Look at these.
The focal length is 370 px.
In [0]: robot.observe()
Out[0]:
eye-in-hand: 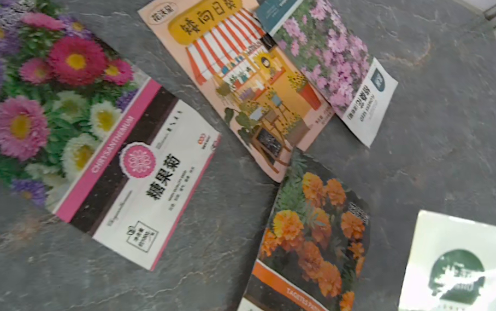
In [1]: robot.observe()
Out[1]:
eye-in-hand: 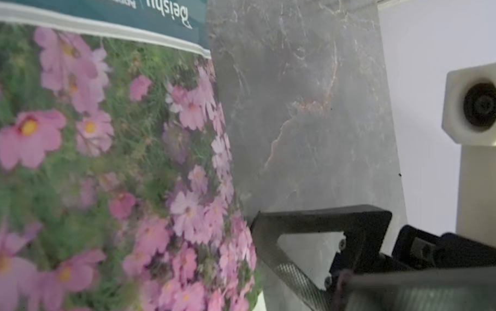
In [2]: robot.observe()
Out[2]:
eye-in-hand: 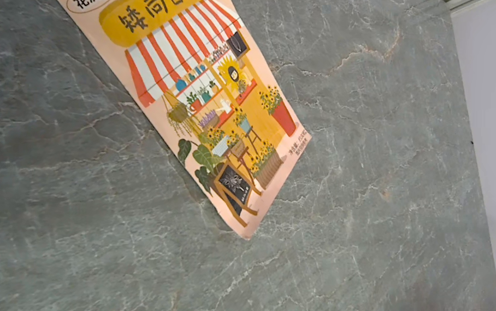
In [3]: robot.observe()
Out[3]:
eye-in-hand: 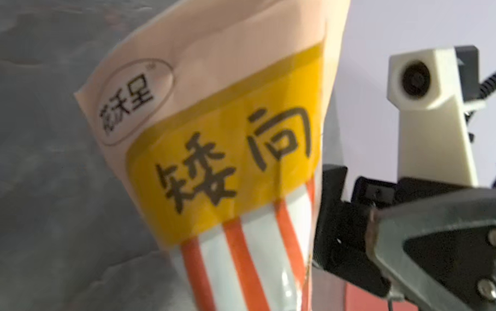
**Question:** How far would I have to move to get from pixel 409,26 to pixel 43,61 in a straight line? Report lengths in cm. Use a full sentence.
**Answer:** The segment joining pixel 409,26 and pixel 43,61 has a length of 56.1 centimeters.

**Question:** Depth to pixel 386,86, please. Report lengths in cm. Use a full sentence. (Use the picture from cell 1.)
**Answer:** Pixel 386,86 has a depth from the camera of 49.6 centimeters.

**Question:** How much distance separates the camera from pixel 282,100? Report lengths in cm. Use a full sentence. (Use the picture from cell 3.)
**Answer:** In camera coordinates, pixel 282,100 has a depth of 6.9 centimeters.

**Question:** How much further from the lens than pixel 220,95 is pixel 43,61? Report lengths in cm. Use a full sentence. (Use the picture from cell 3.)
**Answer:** Behind pixel 220,95, at a greater camera distance, sits pixel 43,61, by 5.7 centimeters.

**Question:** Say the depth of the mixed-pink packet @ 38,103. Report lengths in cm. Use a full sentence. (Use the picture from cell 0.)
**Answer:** The estimated depth of the mixed-pink packet @ 38,103 from the camera is 23.5 centimeters.

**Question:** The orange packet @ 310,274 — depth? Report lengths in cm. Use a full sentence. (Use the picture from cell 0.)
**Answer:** The orange packet @ 310,274 is at a depth of 29.8 centimeters.

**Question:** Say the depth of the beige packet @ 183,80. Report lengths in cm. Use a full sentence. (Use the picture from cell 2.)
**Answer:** The estimated depth of the beige packet @ 183,80 from the camera is 23.3 centimeters.

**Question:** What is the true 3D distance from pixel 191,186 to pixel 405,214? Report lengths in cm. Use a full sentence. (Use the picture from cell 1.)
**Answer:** The distance from pixel 191,186 to pixel 405,214 is 44.0 centimeters.

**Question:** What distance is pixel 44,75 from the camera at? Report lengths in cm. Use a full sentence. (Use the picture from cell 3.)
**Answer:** Pixel 44,75 is at a depth of 12.7 centimeters.

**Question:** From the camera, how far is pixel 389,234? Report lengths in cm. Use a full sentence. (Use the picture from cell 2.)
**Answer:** The distance between the lens and pixel 389,234 is 37.0 centimeters.

